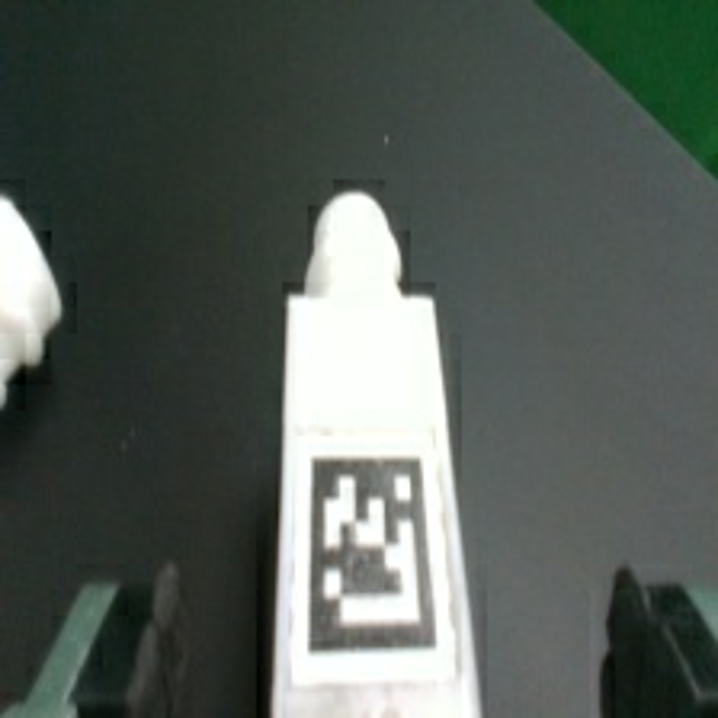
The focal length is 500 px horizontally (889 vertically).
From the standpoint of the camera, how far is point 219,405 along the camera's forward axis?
0.424ft

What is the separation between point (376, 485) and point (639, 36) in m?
0.635

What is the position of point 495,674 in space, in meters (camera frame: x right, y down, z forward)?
(0.028, 0.038, 0.108)

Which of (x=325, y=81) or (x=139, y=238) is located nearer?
(x=139, y=238)

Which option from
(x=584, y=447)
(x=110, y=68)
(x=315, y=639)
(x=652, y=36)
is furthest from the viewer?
(x=652, y=36)

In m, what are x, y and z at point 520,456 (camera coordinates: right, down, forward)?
(0.040, 0.015, 0.129)

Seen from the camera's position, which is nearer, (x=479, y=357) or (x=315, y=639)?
(x=315, y=639)

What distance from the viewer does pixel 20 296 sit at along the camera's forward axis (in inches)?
4.46

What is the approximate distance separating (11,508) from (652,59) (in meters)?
0.662

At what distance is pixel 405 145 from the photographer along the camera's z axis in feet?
0.576

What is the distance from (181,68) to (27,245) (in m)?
0.083

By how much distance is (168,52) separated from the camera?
188 millimetres

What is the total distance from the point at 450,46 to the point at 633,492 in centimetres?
12.0

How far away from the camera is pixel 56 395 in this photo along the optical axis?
0.417 ft

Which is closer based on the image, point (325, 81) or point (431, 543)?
point (431, 543)

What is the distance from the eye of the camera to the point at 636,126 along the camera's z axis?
0.619 feet

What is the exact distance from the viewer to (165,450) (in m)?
0.123

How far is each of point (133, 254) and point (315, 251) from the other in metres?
0.062

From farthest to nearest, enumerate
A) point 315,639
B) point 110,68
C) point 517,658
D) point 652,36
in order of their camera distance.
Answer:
point 652,36
point 110,68
point 517,658
point 315,639

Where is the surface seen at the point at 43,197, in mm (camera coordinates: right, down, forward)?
(-97, -27, 154)

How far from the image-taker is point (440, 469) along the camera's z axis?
0.088 m

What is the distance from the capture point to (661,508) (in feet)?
0.413

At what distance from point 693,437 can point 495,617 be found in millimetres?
66
